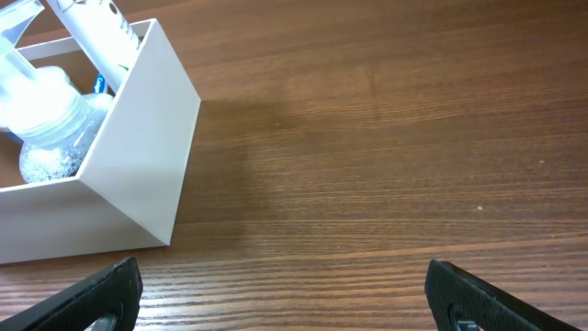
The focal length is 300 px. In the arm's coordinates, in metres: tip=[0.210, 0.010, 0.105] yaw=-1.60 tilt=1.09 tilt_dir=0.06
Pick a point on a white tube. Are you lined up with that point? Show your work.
White tube: pixel (95, 22)
Going straight down, the gripper lands: below the picture
Error right in the picture: about -0.149 m
Error up in the picture: about 0.187 m
Picture right, in the arm's axes = (cos(yaw), sin(yaw)) = (cos(-1.60), sin(-1.60)) = (-0.029, -1.000)
Picture up, in the arm's axes = (-sin(yaw), cos(yaw)) = (1.000, -0.029)
Move = error right * picture right + error up * picture up = -0.149 * (-0.029, -1.000) + 0.187 * (1.000, -0.029) = (0.191, 0.144) m
New position = tip + move = (0.210, 0.010) + (0.191, 0.144) = (0.401, 0.154) m
Distance to move = sqrt(0.191^2 + 0.144^2) = 0.239 m
Lined up (within 0.02 m)? 0.239 >= 0.02, so no
